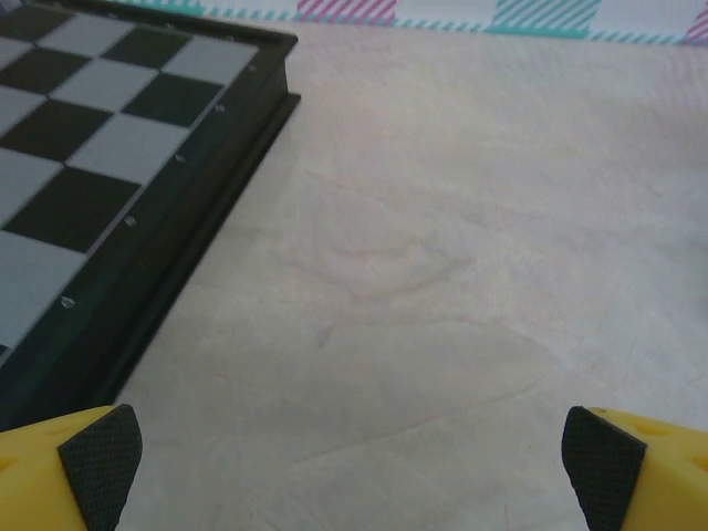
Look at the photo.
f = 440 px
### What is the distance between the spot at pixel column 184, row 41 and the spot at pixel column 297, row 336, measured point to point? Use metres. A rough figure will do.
Best guess: 0.19 metres.

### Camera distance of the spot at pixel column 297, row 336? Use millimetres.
The camera is 190 millimetres from the spot at pixel column 297, row 336.

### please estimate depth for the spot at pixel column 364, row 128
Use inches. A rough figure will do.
About 11 inches from the camera.

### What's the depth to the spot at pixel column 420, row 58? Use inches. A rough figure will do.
The depth is 13 inches.

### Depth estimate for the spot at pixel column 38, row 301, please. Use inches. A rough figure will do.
Around 6 inches.

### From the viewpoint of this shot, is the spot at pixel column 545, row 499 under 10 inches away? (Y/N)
Y

